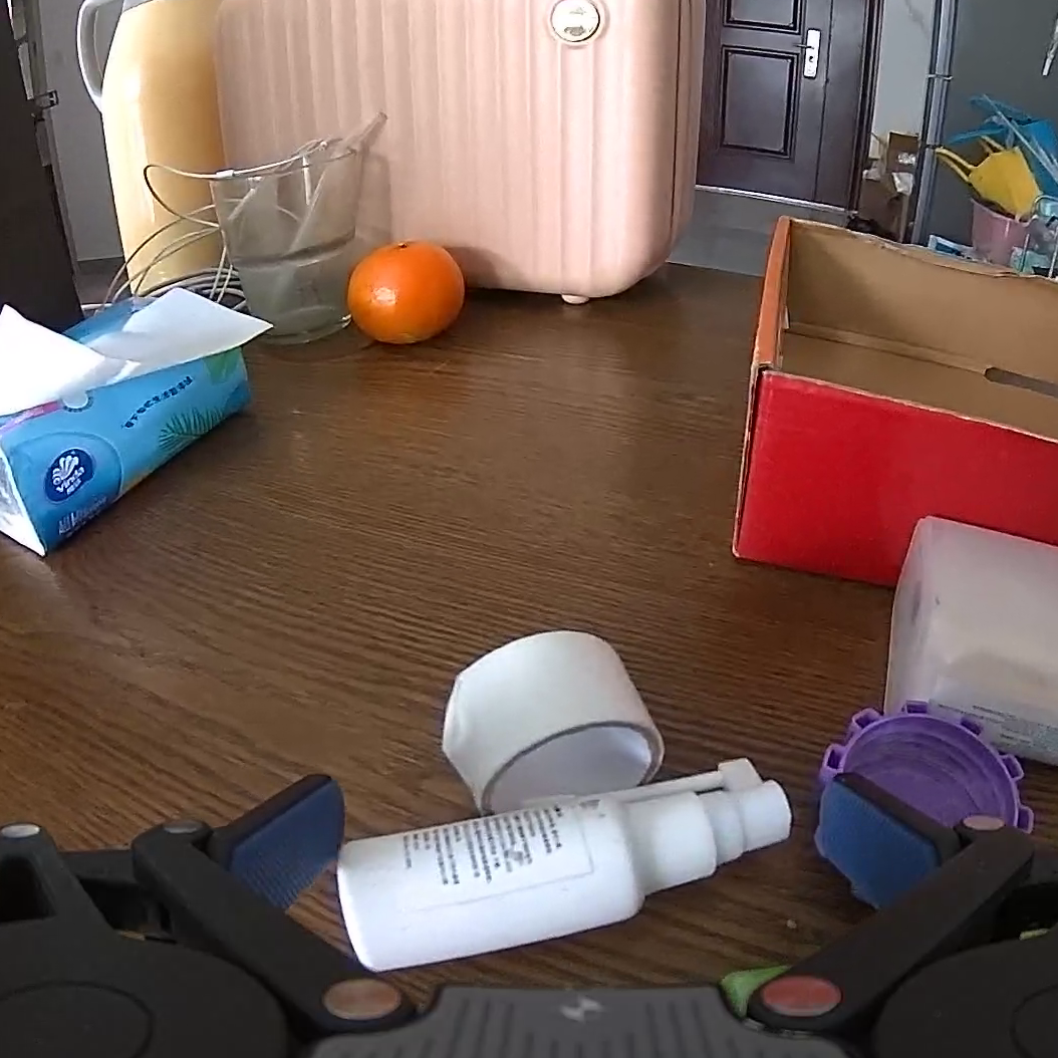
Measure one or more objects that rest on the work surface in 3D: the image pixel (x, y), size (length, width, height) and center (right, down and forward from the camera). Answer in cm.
1. white plastic bottle: [531, 874], [9.4, 2.3, 2.8], [0.9, 7.3, 14.3] cm

